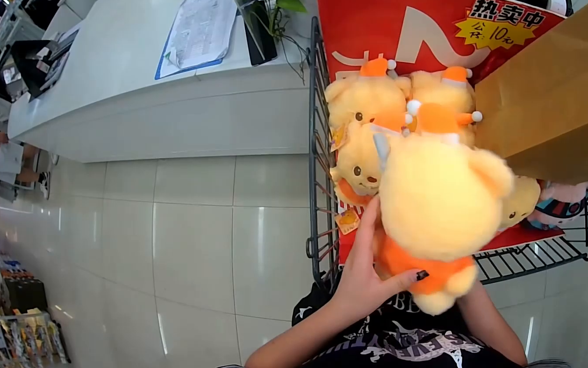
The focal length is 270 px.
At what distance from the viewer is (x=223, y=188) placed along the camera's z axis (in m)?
1.498

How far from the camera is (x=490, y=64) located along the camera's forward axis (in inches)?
13.25

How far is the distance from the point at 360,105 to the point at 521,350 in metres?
0.507

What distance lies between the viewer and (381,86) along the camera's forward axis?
42.2cm

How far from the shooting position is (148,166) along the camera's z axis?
1.683 metres

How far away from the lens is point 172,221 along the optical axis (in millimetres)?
1551

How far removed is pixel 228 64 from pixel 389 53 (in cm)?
35.9

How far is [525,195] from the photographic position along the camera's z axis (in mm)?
355

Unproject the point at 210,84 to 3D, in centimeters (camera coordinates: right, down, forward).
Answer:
(-46.9, -52.0, 133.9)

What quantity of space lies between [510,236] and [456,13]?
49.8cm

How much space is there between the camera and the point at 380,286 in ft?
0.820

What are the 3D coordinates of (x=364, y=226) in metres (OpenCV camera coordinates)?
(0.075, 0.046, 0.285)

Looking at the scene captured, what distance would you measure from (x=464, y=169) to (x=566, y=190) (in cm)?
41.7

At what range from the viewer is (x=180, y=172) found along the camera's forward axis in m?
1.579

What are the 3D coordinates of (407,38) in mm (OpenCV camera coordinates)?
(164, -225, 345)

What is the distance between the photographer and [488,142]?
0.319m

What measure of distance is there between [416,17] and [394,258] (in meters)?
0.319
